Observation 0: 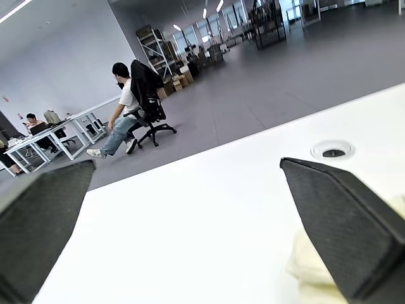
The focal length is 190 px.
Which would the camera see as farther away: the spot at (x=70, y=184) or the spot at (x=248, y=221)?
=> The spot at (x=248, y=221).
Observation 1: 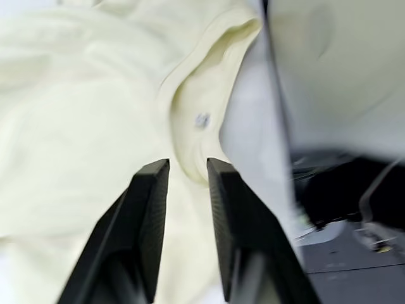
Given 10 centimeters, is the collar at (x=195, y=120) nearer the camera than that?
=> No.
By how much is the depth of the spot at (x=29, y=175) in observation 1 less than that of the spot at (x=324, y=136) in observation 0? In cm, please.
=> 20.4 centimeters.
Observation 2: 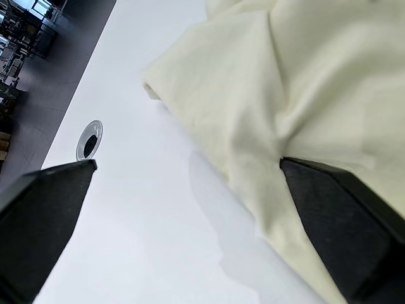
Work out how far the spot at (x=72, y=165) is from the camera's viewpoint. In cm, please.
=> Approx. 8.4 centimeters.
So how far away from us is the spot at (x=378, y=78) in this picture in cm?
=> Approx. 9.4 centimeters.
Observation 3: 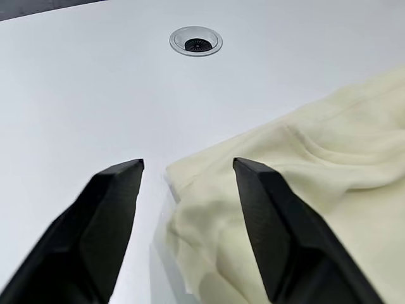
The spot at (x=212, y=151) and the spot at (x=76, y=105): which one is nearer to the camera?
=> The spot at (x=212, y=151).
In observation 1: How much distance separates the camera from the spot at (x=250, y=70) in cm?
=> Approx. 18.8 centimeters.
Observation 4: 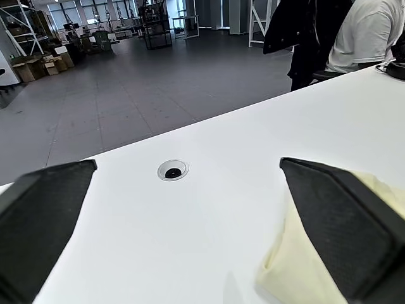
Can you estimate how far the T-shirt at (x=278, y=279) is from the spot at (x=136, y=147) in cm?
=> Approx. 41.0 centimeters.
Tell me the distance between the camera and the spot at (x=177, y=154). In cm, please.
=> Approx. 44.6 centimeters.
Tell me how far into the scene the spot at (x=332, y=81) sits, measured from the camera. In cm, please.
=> Approx. 75.2 centimeters.
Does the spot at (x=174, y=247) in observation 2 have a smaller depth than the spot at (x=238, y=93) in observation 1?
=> Yes.
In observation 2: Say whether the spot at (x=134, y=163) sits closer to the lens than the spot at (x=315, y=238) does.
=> No.
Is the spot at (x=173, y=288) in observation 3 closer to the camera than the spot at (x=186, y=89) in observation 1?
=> Yes.
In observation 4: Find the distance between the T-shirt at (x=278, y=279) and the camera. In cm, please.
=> Approx. 21.4 centimeters.
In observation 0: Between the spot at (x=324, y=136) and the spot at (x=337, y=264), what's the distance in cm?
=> Approx. 40.1 centimeters.
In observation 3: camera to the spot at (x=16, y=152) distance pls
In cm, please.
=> Approx. 18.3 centimeters.
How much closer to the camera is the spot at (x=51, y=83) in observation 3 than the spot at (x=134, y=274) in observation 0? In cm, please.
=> 7.1 centimeters.
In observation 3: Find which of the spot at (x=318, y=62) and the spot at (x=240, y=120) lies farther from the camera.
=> The spot at (x=318, y=62).
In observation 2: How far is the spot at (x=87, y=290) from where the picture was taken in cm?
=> Approx. 19.2 centimeters.
